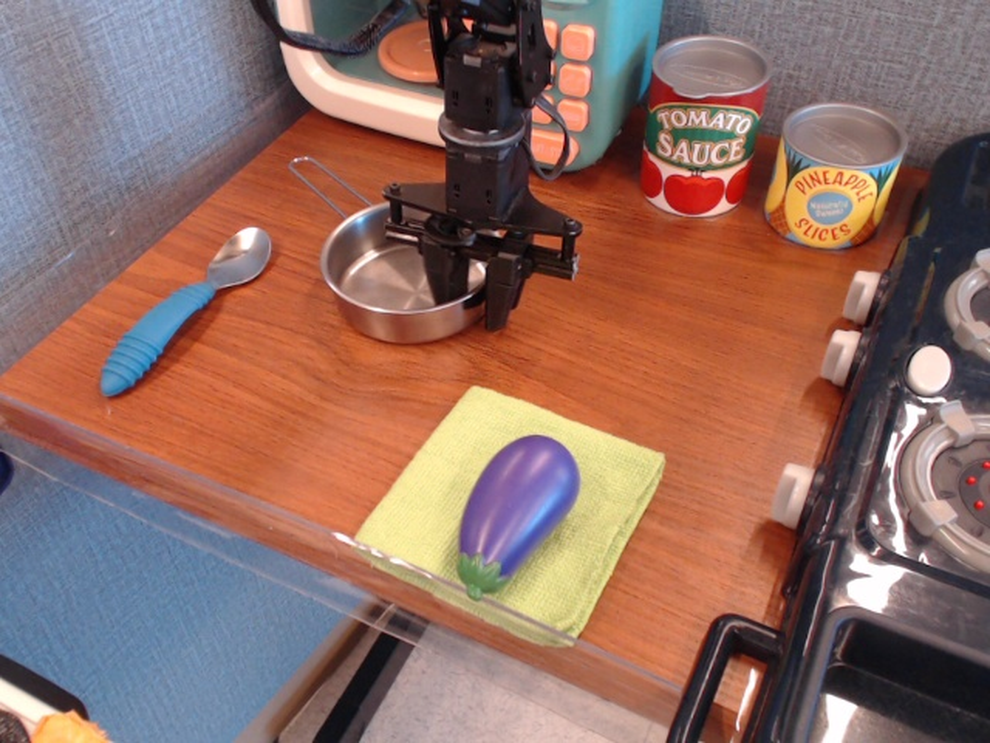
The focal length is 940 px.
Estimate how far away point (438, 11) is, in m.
0.409
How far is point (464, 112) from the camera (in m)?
0.428
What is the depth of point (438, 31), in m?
0.414
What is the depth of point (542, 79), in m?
0.437
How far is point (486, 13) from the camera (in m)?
0.378
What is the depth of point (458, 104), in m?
0.426
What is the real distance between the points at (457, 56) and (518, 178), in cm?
7.8
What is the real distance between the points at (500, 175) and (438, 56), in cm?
6.0
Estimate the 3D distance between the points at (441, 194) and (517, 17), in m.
0.109
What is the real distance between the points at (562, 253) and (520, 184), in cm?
4.3
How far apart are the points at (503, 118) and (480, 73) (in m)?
0.023
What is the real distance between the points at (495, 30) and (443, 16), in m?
0.032
